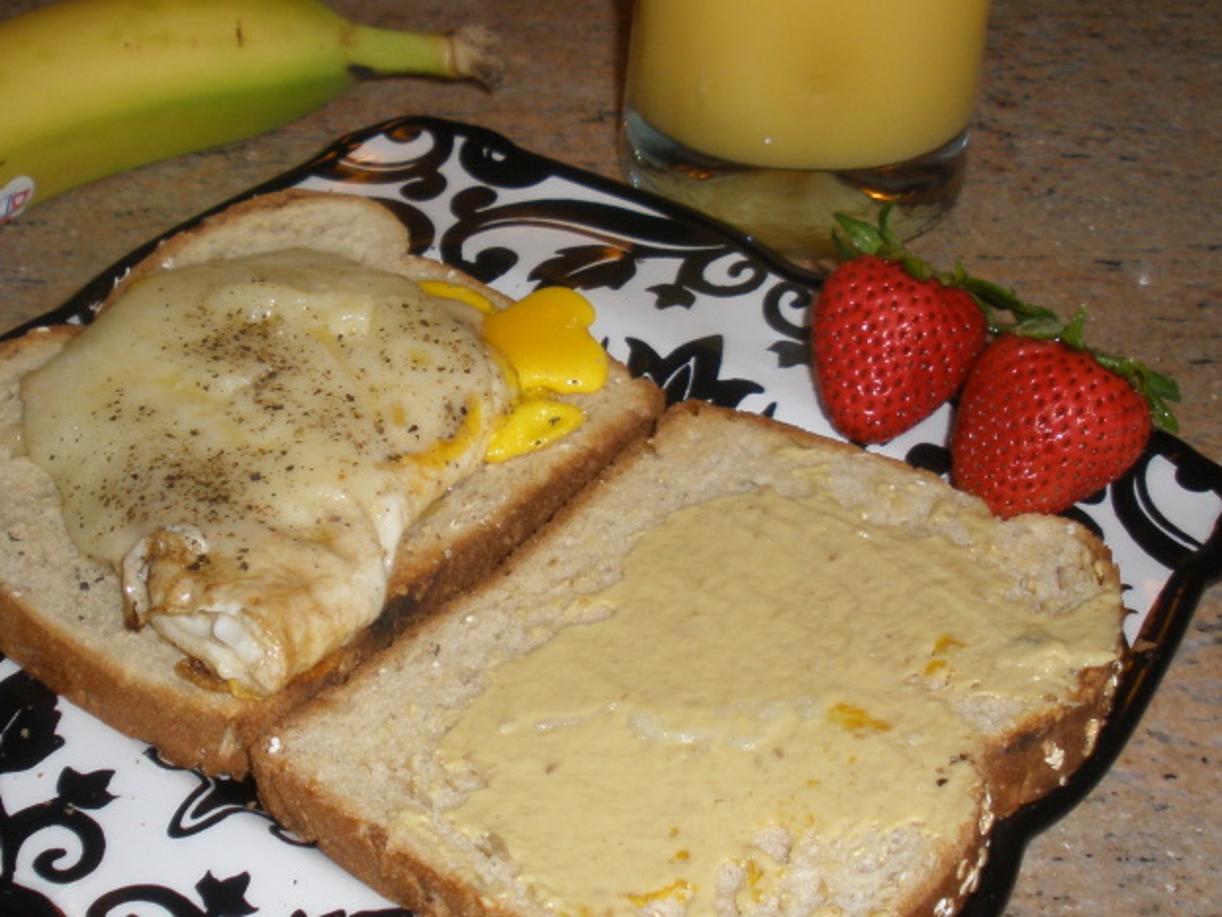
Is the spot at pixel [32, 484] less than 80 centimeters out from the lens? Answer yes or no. Yes.
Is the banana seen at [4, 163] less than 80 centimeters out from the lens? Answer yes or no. Yes.
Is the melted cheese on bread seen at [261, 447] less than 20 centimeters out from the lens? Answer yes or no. No.
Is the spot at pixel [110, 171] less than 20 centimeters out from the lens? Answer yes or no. No.
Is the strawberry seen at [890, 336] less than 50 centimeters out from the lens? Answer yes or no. Yes.
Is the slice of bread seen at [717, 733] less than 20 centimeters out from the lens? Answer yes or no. No.
